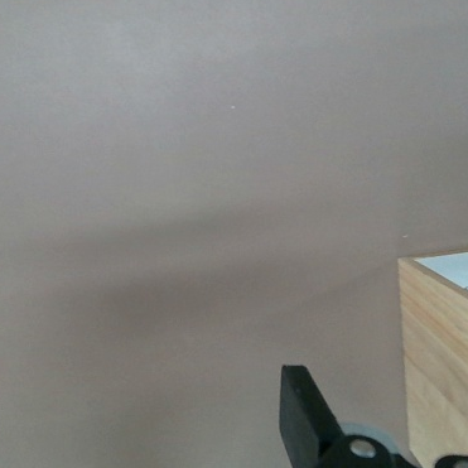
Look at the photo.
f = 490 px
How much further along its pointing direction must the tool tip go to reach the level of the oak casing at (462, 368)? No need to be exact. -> Around 30 cm to go.
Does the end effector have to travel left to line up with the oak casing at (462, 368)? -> no
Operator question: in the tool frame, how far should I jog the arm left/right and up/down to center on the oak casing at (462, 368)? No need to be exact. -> Move the gripper 30 cm to the right and 14 cm down.
